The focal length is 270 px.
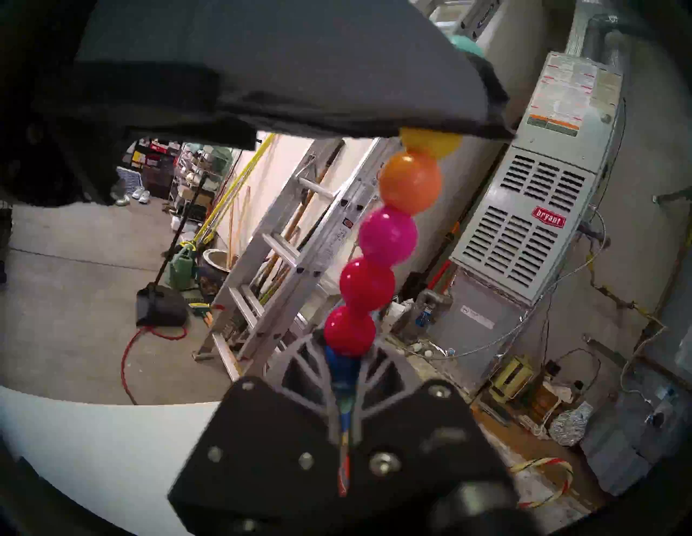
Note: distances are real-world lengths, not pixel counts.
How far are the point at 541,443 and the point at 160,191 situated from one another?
439.2 cm

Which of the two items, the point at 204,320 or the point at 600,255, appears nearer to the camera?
the point at 600,255

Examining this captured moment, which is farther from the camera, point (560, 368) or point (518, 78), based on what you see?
point (518, 78)

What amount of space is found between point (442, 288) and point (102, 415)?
4.915 feet

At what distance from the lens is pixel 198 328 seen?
156.1 centimetres

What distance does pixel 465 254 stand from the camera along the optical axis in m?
1.01

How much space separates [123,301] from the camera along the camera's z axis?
56.74 inches

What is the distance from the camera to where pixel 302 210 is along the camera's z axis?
161.8 centimetres

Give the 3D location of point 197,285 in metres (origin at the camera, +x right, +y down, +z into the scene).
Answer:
(-1.081, 0.178, 1.899)

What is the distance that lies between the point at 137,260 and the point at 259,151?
1290mm

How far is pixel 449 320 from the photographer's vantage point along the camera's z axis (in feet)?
3.89

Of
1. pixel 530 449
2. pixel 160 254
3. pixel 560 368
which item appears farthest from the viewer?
pixel 160 254

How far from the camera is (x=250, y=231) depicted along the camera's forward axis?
2.08 meters

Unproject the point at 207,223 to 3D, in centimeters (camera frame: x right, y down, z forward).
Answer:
(-111.3, -31.8, 211.6)

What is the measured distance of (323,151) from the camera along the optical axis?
1.21m

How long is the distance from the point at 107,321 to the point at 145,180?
9.558ft

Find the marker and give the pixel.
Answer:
[388,236]

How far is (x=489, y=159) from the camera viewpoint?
1.46 meters
